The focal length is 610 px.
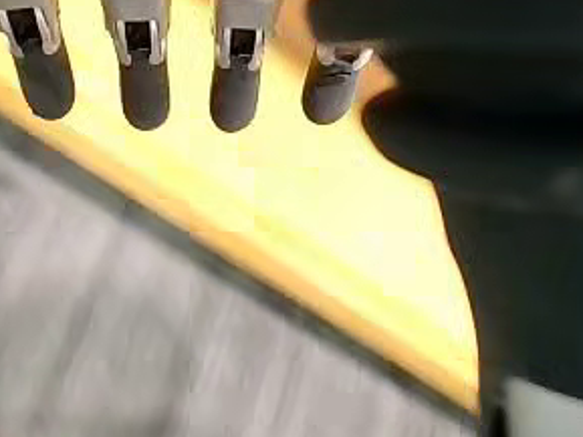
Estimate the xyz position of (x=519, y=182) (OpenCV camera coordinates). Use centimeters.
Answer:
(2.3, -0.4, 6.8)

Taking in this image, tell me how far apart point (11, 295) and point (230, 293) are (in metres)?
0.21

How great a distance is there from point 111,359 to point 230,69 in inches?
16.38

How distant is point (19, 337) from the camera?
0.47 metres

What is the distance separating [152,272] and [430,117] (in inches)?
19.70

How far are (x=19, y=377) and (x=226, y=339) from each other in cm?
19.6

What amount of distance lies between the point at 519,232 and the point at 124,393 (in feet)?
1.63

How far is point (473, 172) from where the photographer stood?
7.1 centimetres

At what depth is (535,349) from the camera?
83 mm

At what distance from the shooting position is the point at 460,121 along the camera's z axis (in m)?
0.07

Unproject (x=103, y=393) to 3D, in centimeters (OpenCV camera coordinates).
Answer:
(-16.1, 15.1, 50.4)

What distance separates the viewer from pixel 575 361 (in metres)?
0.08

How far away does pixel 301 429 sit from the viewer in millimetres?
615

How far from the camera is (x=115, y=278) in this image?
1.730 feet

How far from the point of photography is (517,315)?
0.08 meters

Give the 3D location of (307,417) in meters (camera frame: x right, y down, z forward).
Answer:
(0.015, 0.202, 0.621)

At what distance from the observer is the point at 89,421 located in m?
0.49

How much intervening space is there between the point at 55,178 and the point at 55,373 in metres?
0.17
